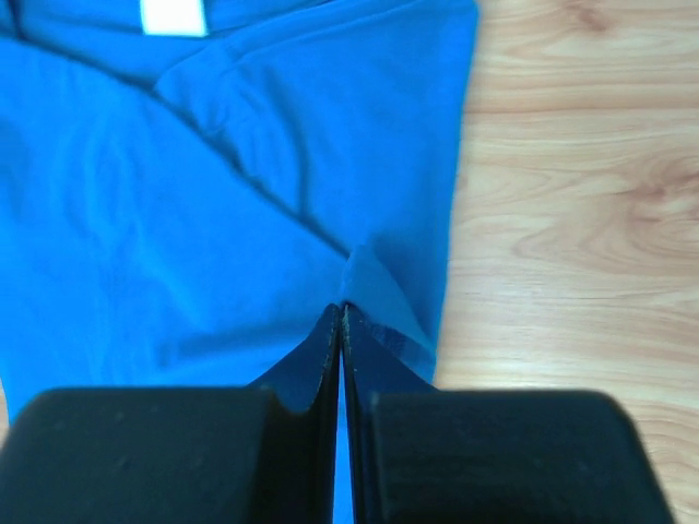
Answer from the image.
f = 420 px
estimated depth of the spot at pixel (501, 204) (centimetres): 15.8
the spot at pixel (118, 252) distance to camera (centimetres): 18.3
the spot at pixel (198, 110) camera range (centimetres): 16.7
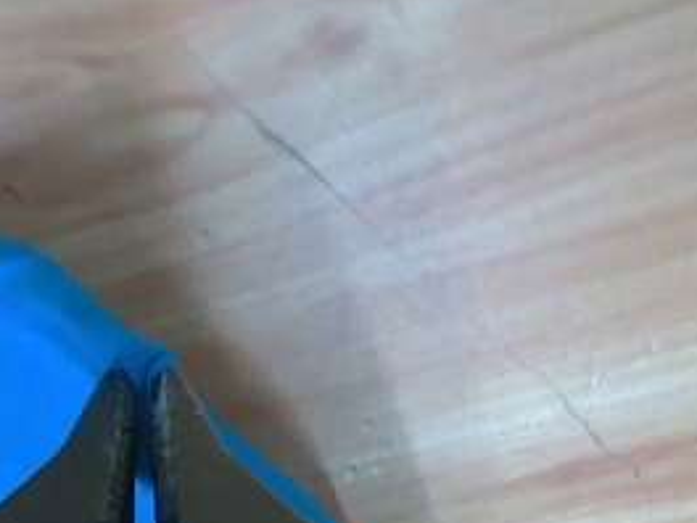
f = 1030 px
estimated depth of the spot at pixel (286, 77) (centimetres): 20.9
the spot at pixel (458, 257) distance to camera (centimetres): 22.7
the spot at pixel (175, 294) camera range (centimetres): 21.8
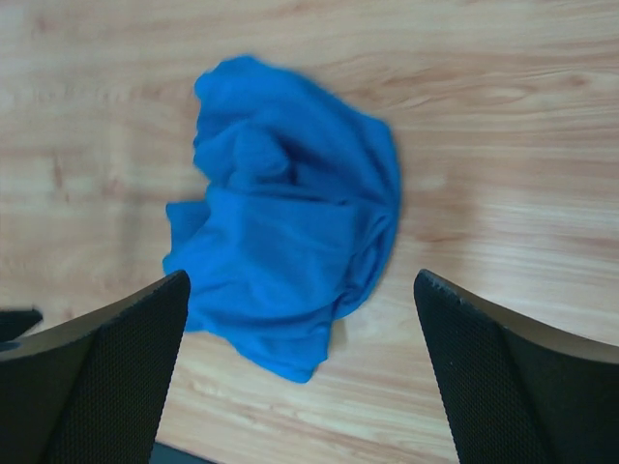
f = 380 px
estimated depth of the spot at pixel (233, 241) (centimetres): 25.5
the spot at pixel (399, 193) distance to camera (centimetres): 29.8
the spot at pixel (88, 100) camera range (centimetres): 42.2
